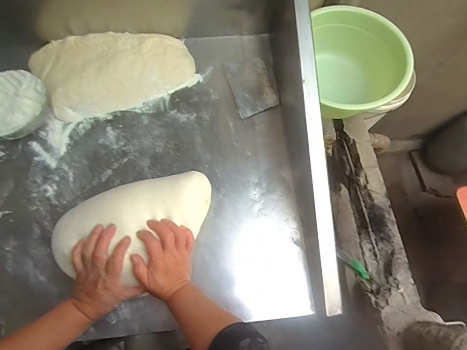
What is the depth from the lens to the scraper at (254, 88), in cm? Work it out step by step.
Opposite edges: (228, 63), (248, 117)
Real span across the line of sight ≈ 14.8 cm
Span in pixels = √((248 − 228)² + (117 − 63)²) = 58 px
Focal length ≈ 270 px
Depth = focal length × real span / span in pixels = 270 × 14.8 / 58 = 68.9 cm
